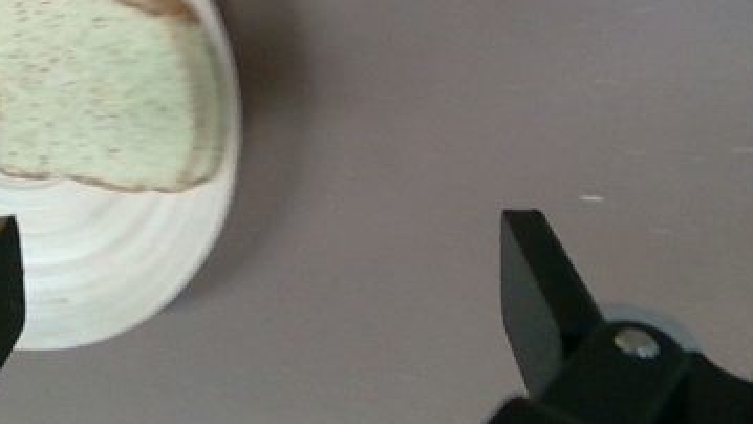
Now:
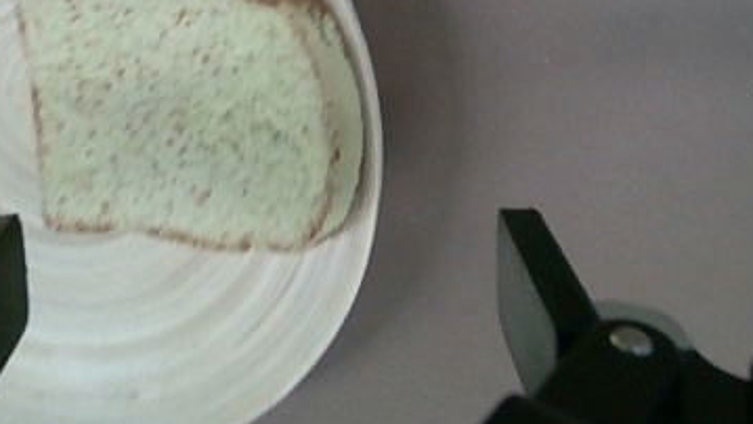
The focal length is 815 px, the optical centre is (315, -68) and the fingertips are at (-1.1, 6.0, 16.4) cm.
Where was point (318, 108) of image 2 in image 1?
[187, 90]
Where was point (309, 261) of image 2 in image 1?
[185, 200]
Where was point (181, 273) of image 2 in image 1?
[99, 210]
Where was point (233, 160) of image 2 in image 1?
[132, 126]
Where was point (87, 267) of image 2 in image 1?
[31, 206]
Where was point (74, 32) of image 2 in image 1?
[22, 30]
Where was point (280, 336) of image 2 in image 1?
[166, 255]
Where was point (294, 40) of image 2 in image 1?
[172, 41]
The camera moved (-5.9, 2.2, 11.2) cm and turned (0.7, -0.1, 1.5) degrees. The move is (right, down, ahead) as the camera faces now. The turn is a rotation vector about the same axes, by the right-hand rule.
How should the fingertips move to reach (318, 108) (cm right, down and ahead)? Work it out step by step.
Match in image 1: (187, 90)
Lens distortion: small
Without the rotation = (187, 90) rotated by (-0.7, 0.1, -1.5) degrees = (192, 104)
Disparity in x = 192 - 318 = -126 px
Pixels from centre = 192 - 315 = -123 px
Depth = (focal length · move right - pixels from centre · move ahead) / disparity = (815 · (-5.9) - (-123) · 11.2) / (-126) = (-4808.5 - (-1377.6)) / (-126) = -3430.9 / (-126) = 27.2 cm
Right of the camera = (x - centre x) · depth / focal length = (318 - 315) · 27.2 / 815 = 0.1 cm
Down from the camera = (y - centre y) · depth / focal length = (108 - (-68)) · 27.2 / 815 = 5.9 cm
Offset = (right, down, depth) - fingertips = (0.1, 5.9, 27.2) - (-1.1, 6.0, 16.4) = (1.2, -0.1, 10.8) cm
Is that point where the fingertips would close? no
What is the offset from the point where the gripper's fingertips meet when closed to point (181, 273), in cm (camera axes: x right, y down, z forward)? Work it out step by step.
Match in image 1: (99, 210)
Lens distortion: small
Without the rotation = (99, 210) rotated by (-0.7, 0.1, -1.5) degrees = (107, 227)
Disparity in x = 107 - 181 = -74 px
Pixels from centre = 107 - 315 = -208 px
Depth = (focal length · move right - pixels from centre · move ahead) / disparity = (815 · (-5.9) - (-208) · 11.2) / (-74) = (-4808.5 - (-2329.6)) / (-74) = -2478.9 / (-74) = 33.5 cm
Right of the camera ≈ -5.6 cm
Down from the camera ≈ 14.2 cm
Offset = (right, down, depth) - fingertips = (-5.6, 14.2, 33.5) - (-1.1, 6.0, 16.4) = (-4.5, 8.2, 17.1) cm
Is that point where the fingertips would close? no
